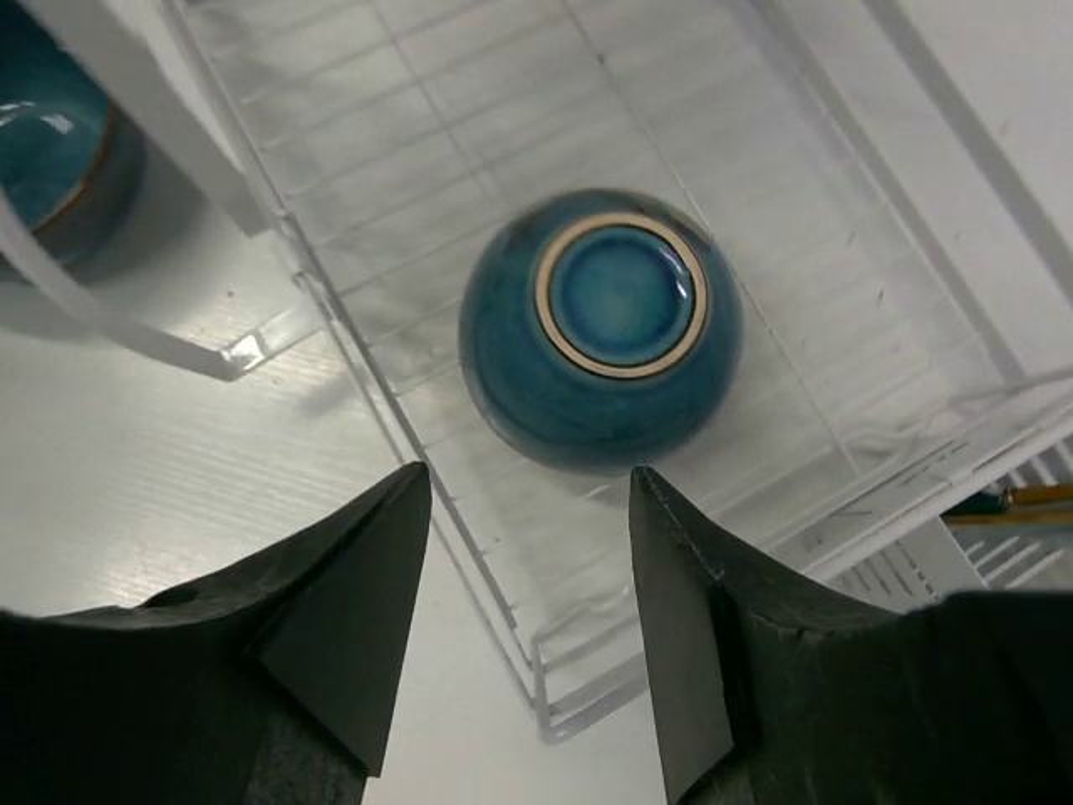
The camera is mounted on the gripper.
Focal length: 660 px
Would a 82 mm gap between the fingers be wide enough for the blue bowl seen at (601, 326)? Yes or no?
no

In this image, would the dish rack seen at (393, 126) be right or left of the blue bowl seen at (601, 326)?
left

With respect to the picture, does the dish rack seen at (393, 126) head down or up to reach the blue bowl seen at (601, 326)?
down

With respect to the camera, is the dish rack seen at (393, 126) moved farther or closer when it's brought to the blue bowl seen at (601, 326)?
closer

